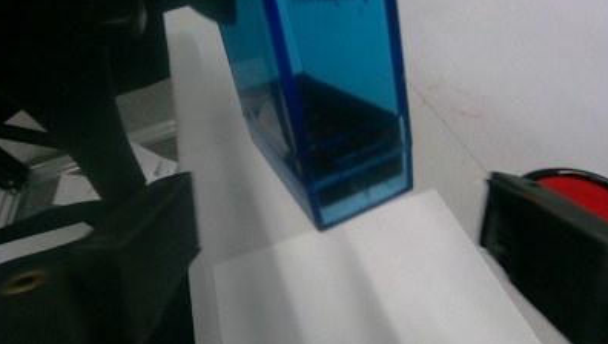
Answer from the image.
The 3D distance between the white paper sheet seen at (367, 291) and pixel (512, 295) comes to 7.2 centimeters.
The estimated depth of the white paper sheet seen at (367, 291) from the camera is 18.1 centimeters.
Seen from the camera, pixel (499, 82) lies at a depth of 25.9 centimeters.
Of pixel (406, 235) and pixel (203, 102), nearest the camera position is pixel (406, 235).
